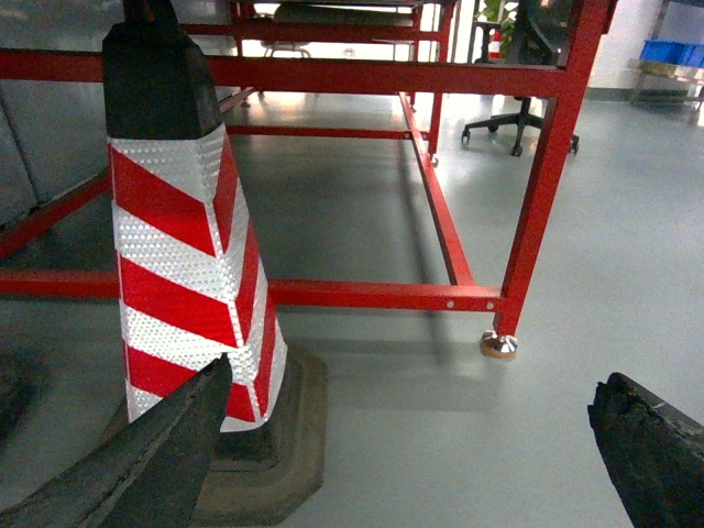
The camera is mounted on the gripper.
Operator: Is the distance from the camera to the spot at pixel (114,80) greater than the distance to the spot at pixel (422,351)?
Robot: No
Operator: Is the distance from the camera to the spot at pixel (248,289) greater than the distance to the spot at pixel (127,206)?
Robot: Yes
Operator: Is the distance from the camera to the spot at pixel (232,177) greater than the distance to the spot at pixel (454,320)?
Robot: No
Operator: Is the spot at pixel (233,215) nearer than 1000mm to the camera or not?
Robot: Yes
